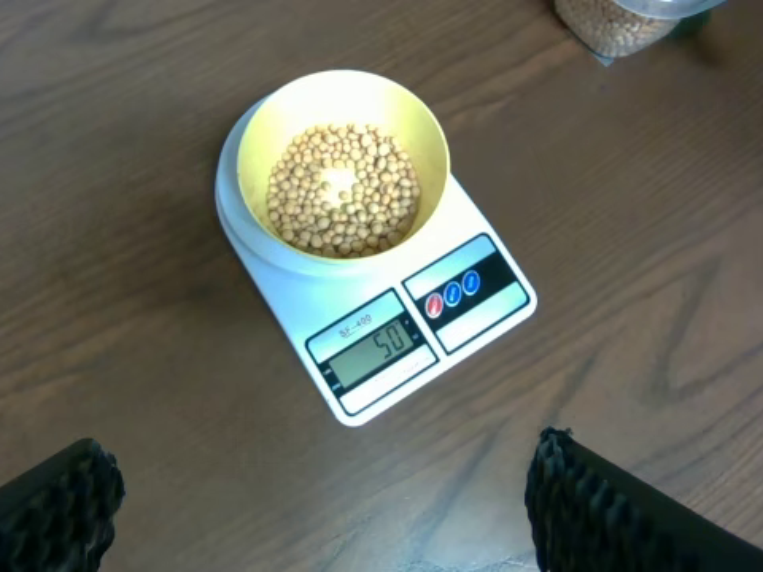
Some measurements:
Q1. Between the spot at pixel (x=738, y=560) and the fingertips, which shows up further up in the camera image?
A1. the fingertips

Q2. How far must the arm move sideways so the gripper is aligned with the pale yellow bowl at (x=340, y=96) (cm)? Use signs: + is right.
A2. 1.0

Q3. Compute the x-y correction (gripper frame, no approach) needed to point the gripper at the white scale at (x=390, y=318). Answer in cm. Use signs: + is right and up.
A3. (4.2, -8.9)

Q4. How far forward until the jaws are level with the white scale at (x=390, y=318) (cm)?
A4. 21.4

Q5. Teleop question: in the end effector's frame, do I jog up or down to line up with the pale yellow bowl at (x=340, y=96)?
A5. up

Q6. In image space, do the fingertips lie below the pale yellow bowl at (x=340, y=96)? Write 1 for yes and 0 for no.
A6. 1

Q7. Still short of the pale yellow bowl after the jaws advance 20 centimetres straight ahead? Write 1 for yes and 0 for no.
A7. 1

